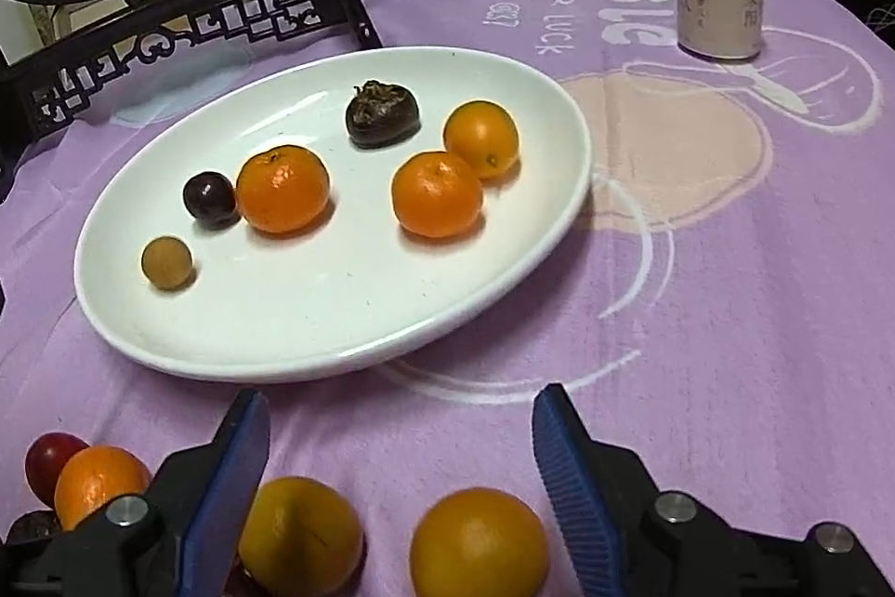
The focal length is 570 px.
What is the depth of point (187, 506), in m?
0.078
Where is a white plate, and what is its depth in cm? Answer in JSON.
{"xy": [353, 294], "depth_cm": 23.4}
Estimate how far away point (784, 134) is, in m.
0.258
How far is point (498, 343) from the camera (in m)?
0.208
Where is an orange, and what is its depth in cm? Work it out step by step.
Position in the image: (436, 189)
Edge pixels: (391, 195), (482, 195)
Size in pixels = 482 - 391 = 91 px
Real size ≈ 3.8 cm
Distance = focal length × real size / size in pixels = 570 × 3.8 / 91 = 23.8 cm
